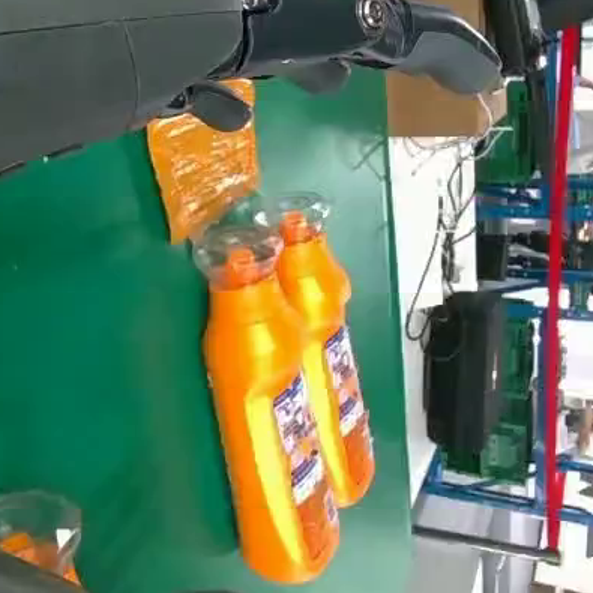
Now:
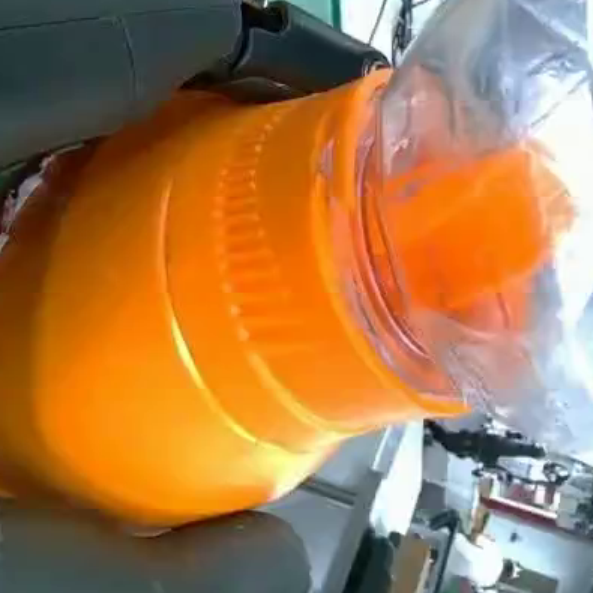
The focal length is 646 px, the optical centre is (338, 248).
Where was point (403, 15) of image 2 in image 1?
[447, 249]
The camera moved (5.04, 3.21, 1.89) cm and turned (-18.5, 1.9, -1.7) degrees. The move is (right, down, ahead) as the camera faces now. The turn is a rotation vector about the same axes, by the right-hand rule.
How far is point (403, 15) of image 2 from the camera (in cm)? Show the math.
Match in image 1: (447, 249)
Lens distortion: small
Corrected for the turn = (447, 249) rotated by (18.5, -1.9, 1.7) degrees = (433, 37)
Shift in x = 433 - 403 = 30 px
Pixels from centre = 433 - 338 = 95 px
Depth = (focal length * move right - pixels from centre * move ahead) / shift = (646 * 5.04 - 95 * 1.89) / 30 = (3255.84 - 179.55) / 30 = 3076.29 / 30 = 102.5 cm
